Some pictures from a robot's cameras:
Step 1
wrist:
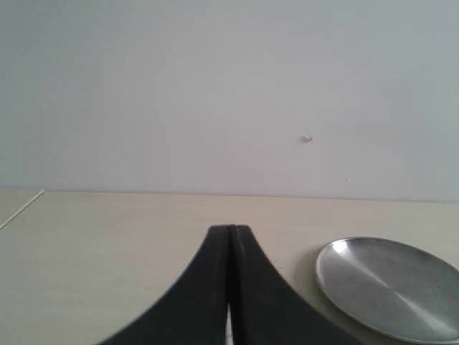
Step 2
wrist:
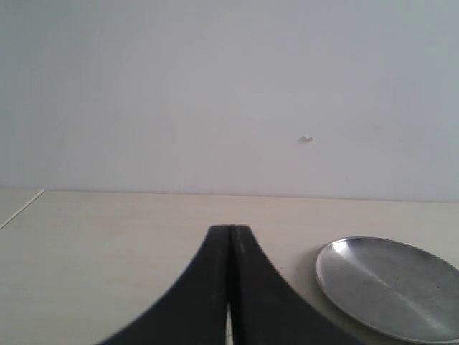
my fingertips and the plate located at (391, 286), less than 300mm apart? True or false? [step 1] False.
